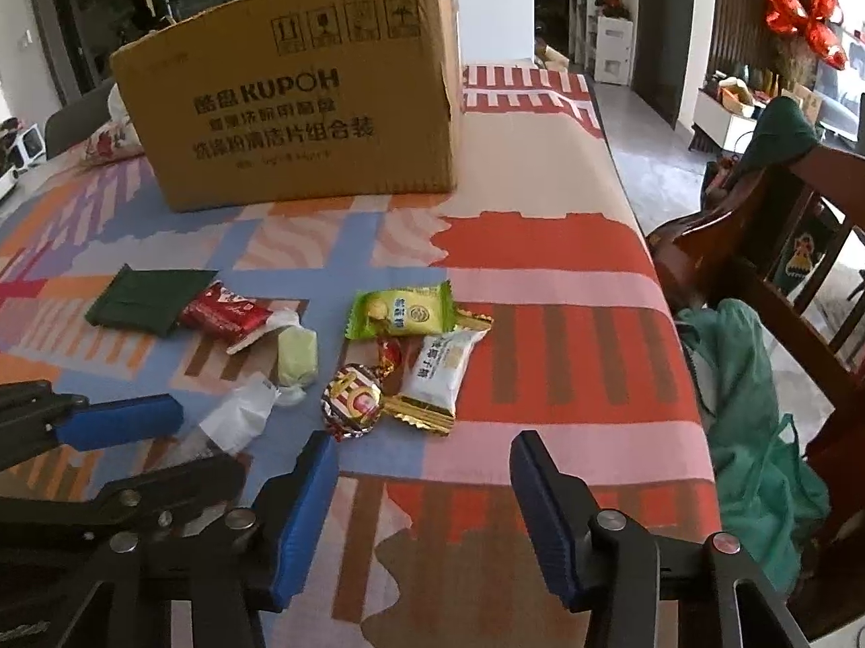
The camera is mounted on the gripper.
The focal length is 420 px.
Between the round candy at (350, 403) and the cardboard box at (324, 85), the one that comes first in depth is the round candy.
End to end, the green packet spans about 0.046 m.
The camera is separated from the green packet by 0.175 m.
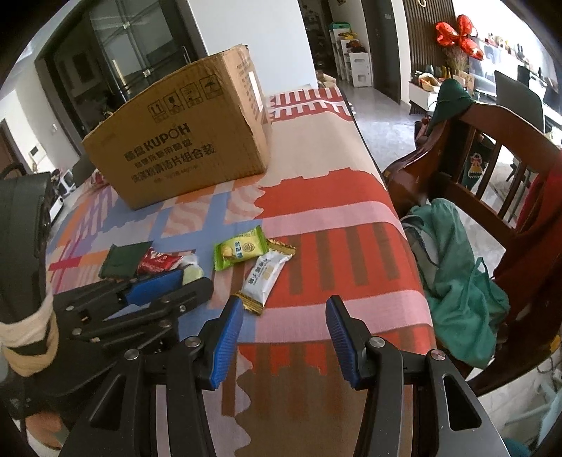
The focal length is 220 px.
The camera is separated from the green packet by 0.169 m.
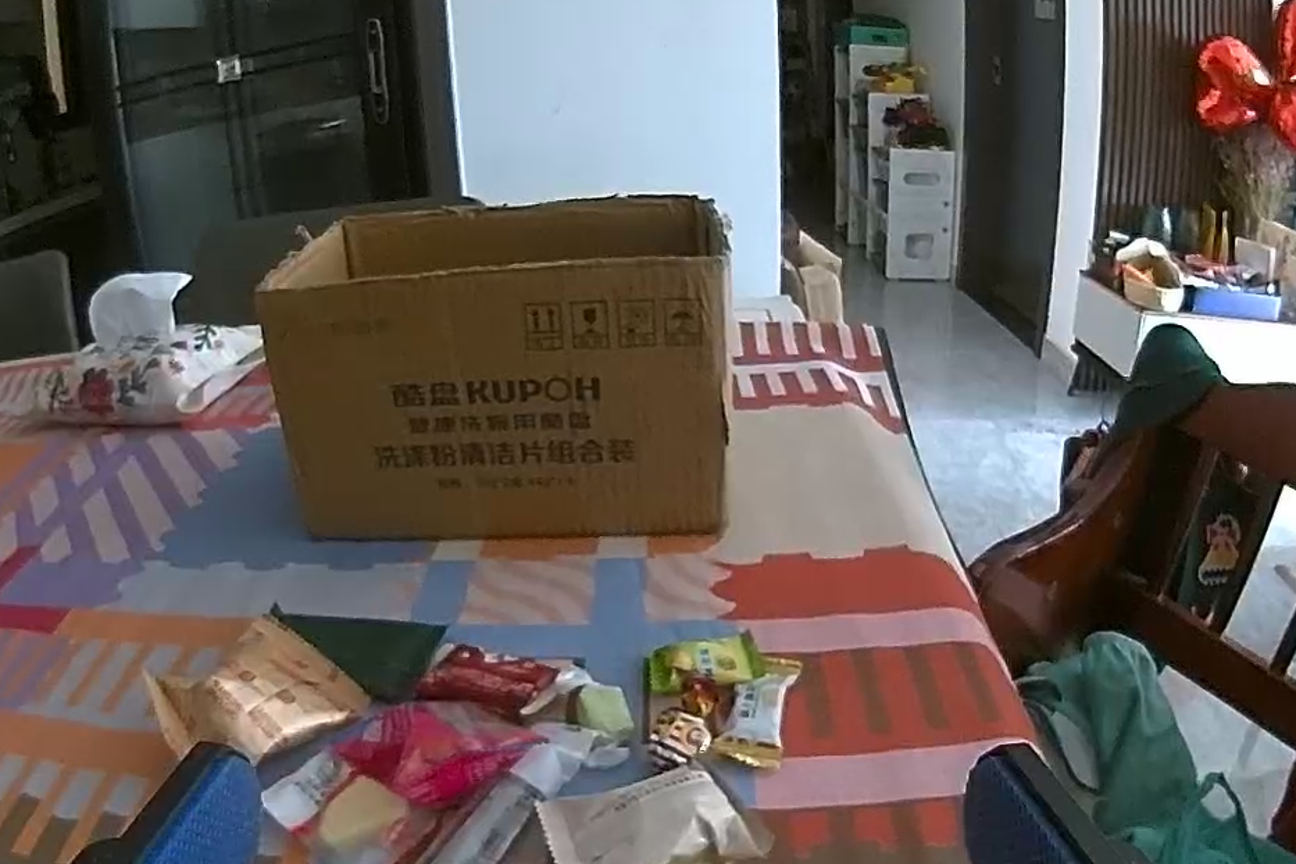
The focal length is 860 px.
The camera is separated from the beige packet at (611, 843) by 0.250 m.
